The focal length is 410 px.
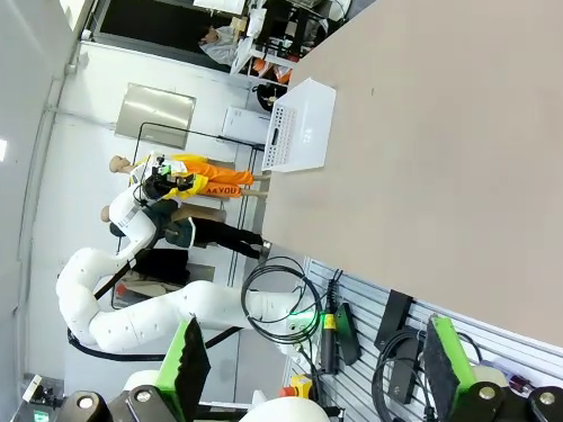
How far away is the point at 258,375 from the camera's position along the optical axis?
3.681 m

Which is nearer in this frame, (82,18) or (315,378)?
(315,378)

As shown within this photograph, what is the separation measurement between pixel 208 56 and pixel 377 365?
4335 millimetres

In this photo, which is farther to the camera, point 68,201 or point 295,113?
point 68,201

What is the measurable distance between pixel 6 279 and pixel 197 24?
345.9 centimetres

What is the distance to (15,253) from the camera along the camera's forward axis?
3.446 meters

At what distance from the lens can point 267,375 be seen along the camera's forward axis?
3.452 meters

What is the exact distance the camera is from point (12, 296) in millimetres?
3433

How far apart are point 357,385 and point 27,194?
384.3 cm

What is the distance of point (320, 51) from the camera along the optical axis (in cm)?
109.7

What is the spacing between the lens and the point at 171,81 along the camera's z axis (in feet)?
14.276

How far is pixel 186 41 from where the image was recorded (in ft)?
14.422

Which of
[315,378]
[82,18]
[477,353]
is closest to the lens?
[477,353]

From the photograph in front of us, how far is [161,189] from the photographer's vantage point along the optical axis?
4.180 feet

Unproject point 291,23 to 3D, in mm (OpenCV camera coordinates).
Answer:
(59, -1495, 3027)

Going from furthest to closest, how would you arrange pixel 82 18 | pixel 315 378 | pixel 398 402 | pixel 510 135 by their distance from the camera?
pixel 82 18 > pixel 315 378 > pixel 398 402 > pixel 510 135

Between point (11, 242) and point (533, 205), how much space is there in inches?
160.53

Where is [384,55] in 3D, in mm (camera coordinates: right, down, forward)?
(200, -307, 749)

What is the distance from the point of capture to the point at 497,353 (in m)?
0.526

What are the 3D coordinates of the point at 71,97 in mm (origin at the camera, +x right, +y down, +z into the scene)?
(-2330, -1235, 3991)

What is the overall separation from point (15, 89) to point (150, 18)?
6.818 feet

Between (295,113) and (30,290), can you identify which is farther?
(30,290)

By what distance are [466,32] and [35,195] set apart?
4346 mm
